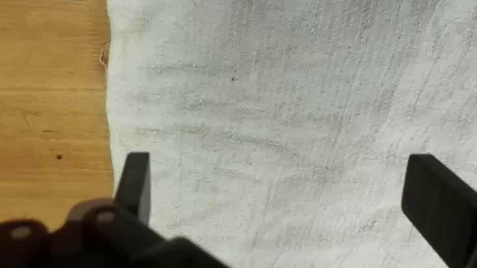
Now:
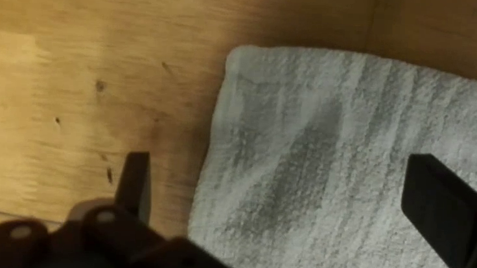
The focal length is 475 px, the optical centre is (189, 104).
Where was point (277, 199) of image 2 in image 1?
out of view
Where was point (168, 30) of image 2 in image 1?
out of view
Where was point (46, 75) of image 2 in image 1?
out of view
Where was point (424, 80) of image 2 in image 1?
out of view
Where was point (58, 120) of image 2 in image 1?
out of view
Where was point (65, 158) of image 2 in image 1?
out of view
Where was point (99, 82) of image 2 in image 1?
out of view
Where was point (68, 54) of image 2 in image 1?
out of view
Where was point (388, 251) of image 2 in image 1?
out of view
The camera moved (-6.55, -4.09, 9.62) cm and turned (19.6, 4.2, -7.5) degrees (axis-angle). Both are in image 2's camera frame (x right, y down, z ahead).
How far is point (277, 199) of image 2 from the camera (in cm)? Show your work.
Same point in image 1: out of view, so can't triangulate
Depth ≈ 18.7 cm
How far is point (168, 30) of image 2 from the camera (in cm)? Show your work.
Same point in image 1: out of view, so can't triangulate
Depth ≈ 18.0 cm
